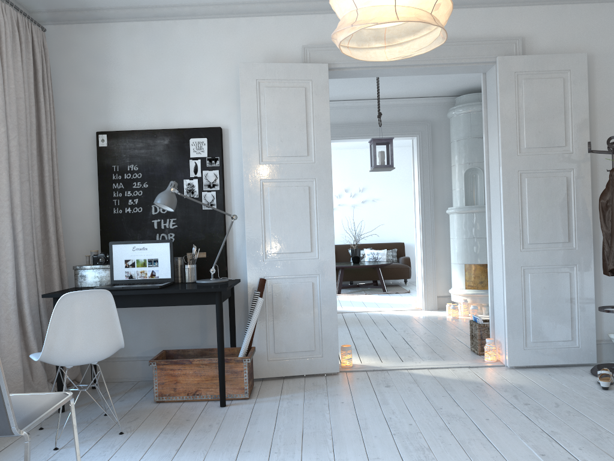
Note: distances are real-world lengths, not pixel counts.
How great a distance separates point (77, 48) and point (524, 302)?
392 centimetres

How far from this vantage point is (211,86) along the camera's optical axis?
13.4 ft

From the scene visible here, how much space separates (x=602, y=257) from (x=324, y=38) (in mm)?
2586

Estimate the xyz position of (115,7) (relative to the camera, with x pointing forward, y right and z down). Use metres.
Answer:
(3.97, -1.43, -1.73)

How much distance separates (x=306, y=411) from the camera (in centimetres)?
322

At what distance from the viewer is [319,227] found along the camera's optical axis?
3.99 meters

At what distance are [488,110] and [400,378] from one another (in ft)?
7.27

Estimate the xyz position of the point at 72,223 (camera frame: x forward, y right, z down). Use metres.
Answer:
(4.10, -1.80, -0.13)

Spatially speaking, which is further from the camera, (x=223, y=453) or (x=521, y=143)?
(x=521, y=143)

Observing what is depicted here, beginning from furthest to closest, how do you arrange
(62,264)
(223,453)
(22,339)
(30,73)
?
(62,264), (30,73), (22,339), (223,453)

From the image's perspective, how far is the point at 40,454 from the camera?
2.72 metres

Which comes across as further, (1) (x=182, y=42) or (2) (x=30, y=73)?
(1) (x=182, y=42)

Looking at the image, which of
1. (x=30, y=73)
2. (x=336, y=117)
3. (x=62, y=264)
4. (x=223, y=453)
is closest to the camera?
(x=223, y=453)

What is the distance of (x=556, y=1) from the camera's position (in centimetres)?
403

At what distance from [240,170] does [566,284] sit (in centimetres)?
262

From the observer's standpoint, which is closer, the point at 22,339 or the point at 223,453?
the point at 223,453

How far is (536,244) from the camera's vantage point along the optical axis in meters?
4.00

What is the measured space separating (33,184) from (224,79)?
1566mm

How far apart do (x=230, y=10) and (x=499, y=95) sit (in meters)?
2.11

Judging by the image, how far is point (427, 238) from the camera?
7054mm

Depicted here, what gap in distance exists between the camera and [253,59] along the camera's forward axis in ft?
13.4

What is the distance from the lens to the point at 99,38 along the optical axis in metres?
4.08

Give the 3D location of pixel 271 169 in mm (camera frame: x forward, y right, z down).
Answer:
(3936, -260, -523)
